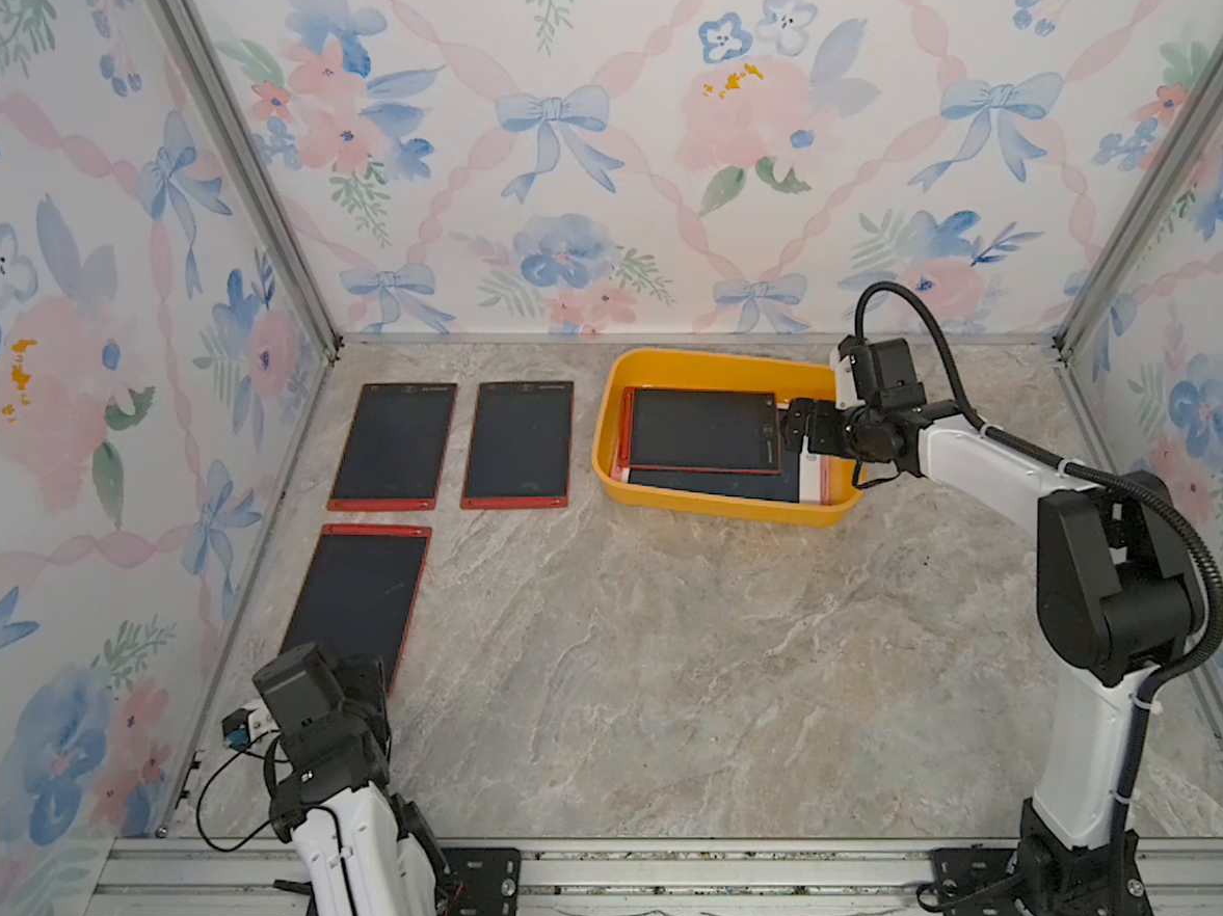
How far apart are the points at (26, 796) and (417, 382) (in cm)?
66.1
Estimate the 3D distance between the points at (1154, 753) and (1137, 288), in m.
0.628
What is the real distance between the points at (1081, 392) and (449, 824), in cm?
108.7
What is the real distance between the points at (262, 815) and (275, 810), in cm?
25.2
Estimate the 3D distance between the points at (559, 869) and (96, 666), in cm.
49.2
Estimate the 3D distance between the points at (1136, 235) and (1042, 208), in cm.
12.9
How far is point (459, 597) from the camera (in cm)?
95.2
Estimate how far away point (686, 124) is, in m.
0.992
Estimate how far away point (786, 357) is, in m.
1.205
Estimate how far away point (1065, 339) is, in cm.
123.9
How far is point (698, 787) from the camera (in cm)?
82.1
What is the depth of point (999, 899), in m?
0.751
